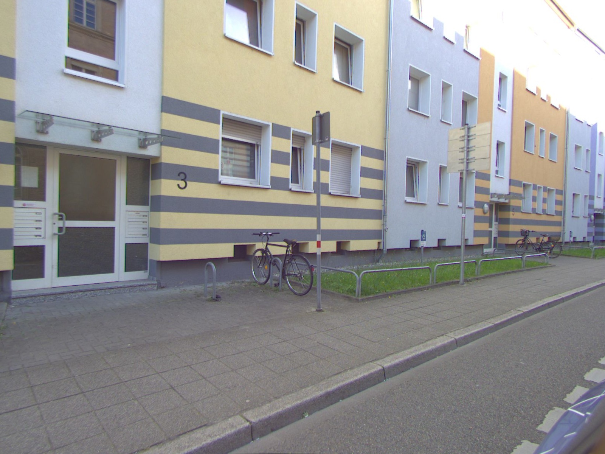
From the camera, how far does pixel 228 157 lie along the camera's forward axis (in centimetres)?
786

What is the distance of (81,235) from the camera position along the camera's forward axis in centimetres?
595

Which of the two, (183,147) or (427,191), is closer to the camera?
(183,147)

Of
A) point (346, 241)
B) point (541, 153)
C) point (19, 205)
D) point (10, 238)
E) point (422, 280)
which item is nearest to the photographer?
point (10, 238)

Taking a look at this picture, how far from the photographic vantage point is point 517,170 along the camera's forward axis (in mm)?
17282

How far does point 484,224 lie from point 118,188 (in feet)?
45.6

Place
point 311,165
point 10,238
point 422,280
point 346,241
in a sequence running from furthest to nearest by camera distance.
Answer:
point 346,241, point 311,165, point 422,280, point 10,238

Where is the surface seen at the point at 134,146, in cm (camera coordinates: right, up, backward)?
(-281, 129, -609)

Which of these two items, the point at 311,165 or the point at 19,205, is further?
the point at 311,165

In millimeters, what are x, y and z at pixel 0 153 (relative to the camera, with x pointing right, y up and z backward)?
(-4034, 944, -4747)

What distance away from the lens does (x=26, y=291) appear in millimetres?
5251

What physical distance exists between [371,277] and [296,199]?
2.45 m

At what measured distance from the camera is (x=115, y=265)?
6.19 m

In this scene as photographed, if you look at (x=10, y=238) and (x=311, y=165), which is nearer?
(x=10, y=238)

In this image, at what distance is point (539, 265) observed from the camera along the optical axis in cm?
1240

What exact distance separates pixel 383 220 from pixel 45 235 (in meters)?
8.45

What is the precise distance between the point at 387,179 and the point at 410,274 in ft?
10.4

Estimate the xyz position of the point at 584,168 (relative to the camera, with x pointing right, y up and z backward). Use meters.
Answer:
(16.74, 3.37, -23.49)

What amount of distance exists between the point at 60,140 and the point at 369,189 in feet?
24.9

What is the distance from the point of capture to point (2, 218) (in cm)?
481

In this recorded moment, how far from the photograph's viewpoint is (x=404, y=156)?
38.5ft

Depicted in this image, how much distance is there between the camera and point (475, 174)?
48.9 ft

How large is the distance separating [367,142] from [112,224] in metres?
6.96
